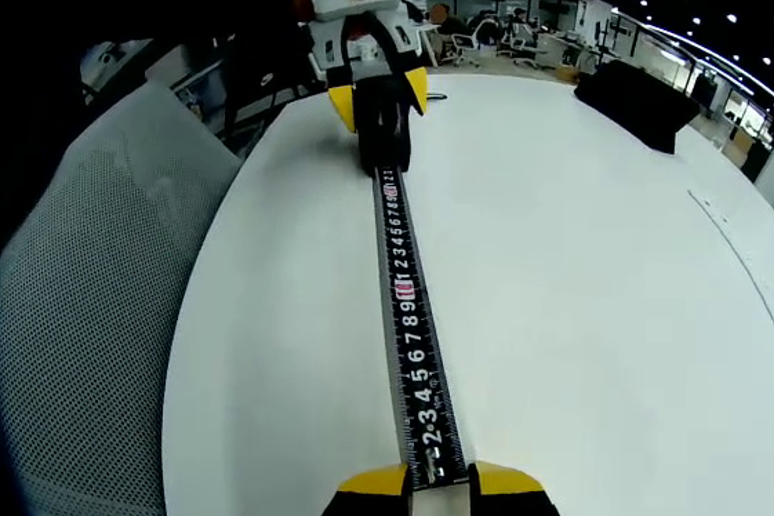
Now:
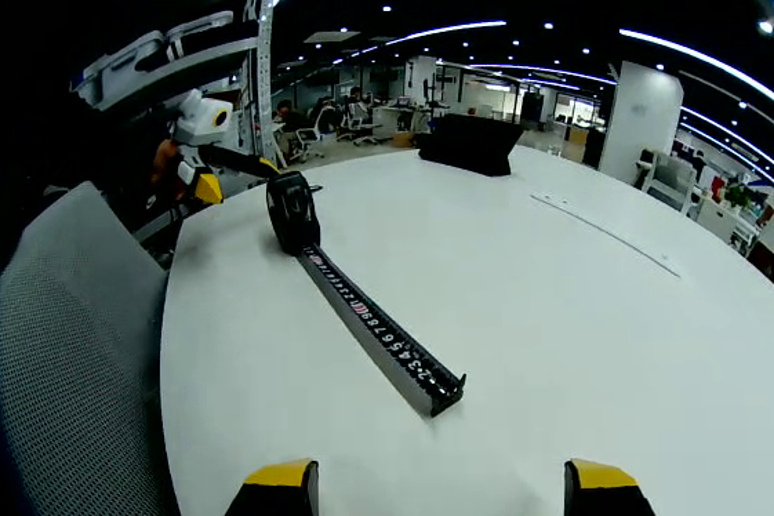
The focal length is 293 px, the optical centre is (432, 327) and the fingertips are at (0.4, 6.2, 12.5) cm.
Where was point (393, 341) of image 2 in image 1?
[416, 347]
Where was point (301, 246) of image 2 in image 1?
[381, 167]
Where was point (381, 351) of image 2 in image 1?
[394, 354]
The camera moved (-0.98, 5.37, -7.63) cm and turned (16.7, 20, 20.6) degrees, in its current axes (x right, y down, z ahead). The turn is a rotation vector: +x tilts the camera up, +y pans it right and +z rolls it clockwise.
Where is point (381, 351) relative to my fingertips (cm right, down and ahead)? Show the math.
Match in image 1: (394, 354)
Lens distortion: small
Corrected for the turn = (394, 354) rotated by (-16.7, -20, -20.6) degrees = (306, 488)
Parallax in y = 488 − 351 = 137 px
Pixels from centre = 488 − 327 = 161 px
Depth = (focal length × move down − pixels from centre × move ahead) / parallax = (293 × 5.37 − 161 × (-7.63)) / 137 = (1573.41 − (-1228.43)) / 137 = 2801.84 / 137 = 20.5 cm
Right of the camera = (x − centre x) × depth / focal length = (381 − 432) × 20.5 / 293 = -3.6 cm
Down from the camera = (y − centre y) × depth / focal length = (351 − 327) × 20.5 / 293 = 1.7 cm
Offset = (right, down, depth) − fingertips = (-3.6, 1.7, 20.5) − (0.4, 6.2, 12.5) = (-4.0, -4.5, 8.0) cm
Between the fingers? no
